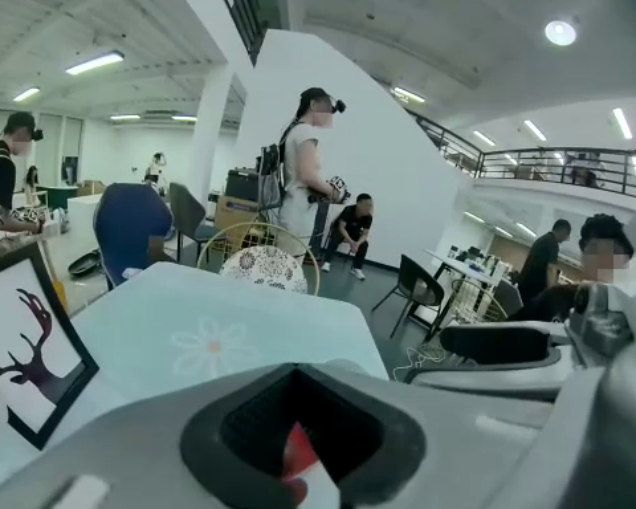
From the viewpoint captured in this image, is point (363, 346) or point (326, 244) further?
point (326, 244)

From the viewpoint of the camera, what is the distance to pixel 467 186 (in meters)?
4.71

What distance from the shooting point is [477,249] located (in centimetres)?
534.7

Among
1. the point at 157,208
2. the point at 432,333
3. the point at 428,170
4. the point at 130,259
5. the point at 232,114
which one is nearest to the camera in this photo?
the point at 130,259

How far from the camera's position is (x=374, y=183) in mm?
3040

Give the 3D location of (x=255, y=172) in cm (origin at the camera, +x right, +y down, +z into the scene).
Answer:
(-73.0, -98.3, 222.7)

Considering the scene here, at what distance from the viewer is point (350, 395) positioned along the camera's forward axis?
6.4 centimetres

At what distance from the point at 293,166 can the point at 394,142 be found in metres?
2.59

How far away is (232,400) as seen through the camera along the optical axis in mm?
55

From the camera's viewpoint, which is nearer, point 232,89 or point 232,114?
point 232,89

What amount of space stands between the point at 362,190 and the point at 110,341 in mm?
3224

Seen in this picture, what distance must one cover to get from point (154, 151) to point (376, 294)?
18.643 feet

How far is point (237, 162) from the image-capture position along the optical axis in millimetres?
2737

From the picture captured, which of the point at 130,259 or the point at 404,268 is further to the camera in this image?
the point at 404,268

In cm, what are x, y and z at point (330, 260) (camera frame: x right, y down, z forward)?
(18.2, 8.5, 287.2)

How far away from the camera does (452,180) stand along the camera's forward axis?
10.493 feet

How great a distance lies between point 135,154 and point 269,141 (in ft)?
12.72

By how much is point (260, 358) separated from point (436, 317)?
1832 millimetres

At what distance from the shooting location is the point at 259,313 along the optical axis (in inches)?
16.64

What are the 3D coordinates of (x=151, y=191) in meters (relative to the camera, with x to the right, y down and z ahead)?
(-0.889, -0.359, 0.852)

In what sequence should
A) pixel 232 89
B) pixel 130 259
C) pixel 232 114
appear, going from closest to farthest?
pixel 130 259
pixel 232 89
pixel 232 114

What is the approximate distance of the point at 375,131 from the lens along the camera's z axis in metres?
2.82

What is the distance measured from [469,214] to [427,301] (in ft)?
16.61
